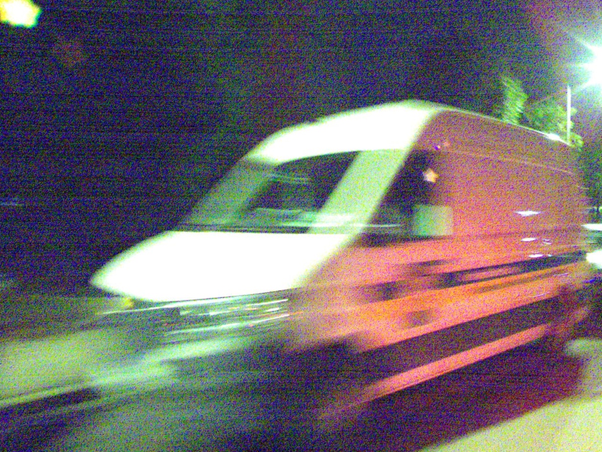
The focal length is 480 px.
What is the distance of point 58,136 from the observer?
609 cm

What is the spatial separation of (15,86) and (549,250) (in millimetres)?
6635

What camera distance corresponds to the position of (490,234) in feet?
14.4

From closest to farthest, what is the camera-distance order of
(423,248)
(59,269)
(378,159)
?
(378,159), (423,248), (59,269)

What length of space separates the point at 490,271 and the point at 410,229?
0.84 m

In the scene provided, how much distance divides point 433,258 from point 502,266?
1.16 metres

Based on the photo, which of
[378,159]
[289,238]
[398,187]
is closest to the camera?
[289,238]

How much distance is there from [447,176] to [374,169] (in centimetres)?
89

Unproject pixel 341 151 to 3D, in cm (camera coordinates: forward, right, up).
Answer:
(390, 33, 59)

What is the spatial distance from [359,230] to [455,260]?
3.98 ft

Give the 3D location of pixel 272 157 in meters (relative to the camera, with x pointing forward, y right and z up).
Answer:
(4.46, -0.27, 0.62)

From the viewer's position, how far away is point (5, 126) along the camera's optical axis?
613 cm

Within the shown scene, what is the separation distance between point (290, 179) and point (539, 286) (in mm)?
2773

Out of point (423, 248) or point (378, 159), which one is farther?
point (423, 248)

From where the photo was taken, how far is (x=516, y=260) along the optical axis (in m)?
4.70

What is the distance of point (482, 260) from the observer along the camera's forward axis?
425 centimetres

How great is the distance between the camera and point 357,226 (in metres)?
3.18

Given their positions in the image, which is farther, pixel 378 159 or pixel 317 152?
pixel 317 152

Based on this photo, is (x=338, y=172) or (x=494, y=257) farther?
(x=494, y=257)

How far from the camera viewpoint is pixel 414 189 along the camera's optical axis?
4.36 m

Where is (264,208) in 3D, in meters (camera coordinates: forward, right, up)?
(4.15, -0.32, 0.15)

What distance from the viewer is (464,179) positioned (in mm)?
4216

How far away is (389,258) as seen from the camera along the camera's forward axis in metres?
3.41
